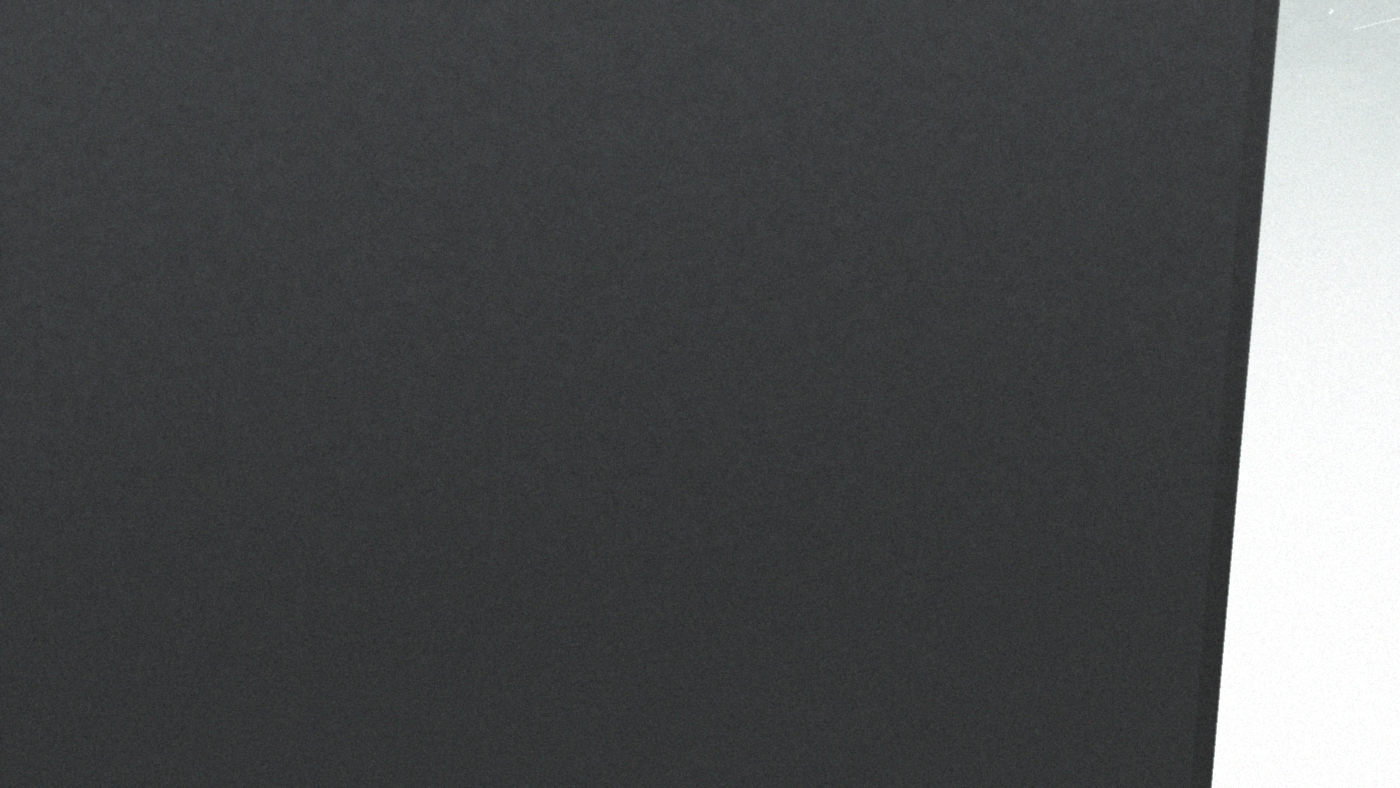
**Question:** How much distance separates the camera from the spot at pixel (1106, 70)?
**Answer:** 33.7 cm

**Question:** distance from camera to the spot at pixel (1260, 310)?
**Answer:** 109.4 cm

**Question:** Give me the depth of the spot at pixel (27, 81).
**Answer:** 34.2 cm

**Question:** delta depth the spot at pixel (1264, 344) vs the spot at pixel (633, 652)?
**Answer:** 69.8 cm

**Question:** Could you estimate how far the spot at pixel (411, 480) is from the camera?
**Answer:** 36.8 cm

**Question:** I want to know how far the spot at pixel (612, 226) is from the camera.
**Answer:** 34.9 cm

